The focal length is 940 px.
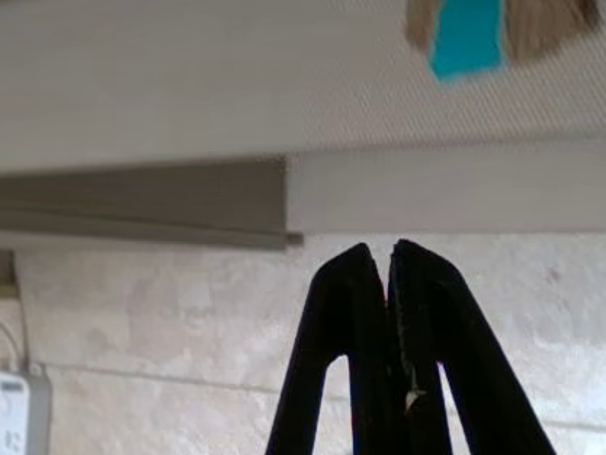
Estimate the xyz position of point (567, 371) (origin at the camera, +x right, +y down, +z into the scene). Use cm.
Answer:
(20.1, 11.0, 71.1)

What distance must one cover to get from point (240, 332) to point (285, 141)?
1.981ft

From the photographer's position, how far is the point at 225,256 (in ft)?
2.992

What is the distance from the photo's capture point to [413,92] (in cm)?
28.1

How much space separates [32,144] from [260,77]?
0.119 m

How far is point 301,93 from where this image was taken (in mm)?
306

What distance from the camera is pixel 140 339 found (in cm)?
97.2

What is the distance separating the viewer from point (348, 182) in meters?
0.792

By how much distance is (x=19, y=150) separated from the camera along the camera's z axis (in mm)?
392

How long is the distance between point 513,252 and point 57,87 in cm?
45.4

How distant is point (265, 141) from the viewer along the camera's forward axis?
31.4cm

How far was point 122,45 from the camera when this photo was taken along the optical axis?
357mm

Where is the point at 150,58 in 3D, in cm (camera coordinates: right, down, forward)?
(-5.5, -6.0, 34.8)

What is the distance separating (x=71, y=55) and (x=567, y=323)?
468 mm

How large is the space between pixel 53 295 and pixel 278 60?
803 millimetres

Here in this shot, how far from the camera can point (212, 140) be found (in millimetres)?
328

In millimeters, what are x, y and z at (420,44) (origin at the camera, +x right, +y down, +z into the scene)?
(34, -52, 279)
